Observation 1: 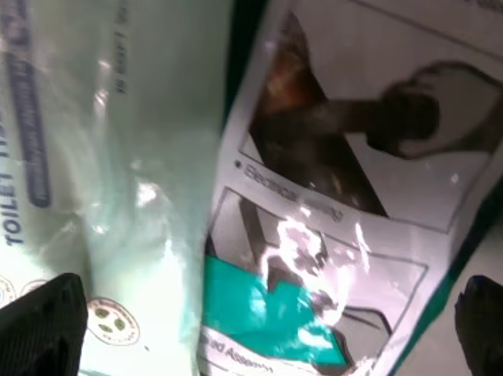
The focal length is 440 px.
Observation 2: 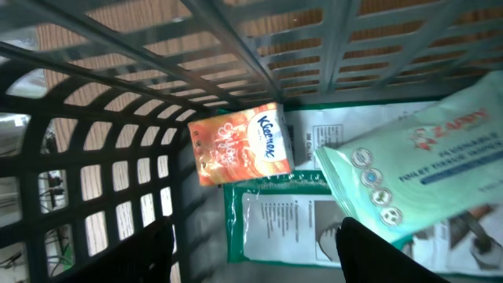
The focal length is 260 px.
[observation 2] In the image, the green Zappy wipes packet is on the right.
